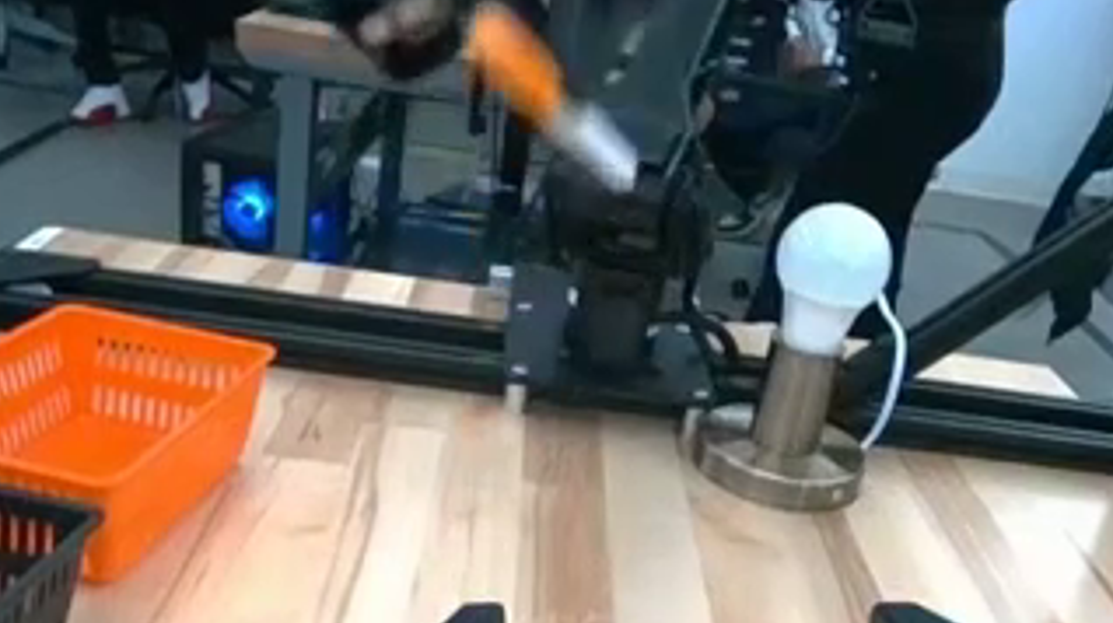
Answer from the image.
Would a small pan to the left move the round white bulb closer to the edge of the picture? Yes
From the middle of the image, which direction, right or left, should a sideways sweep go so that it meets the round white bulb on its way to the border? Right
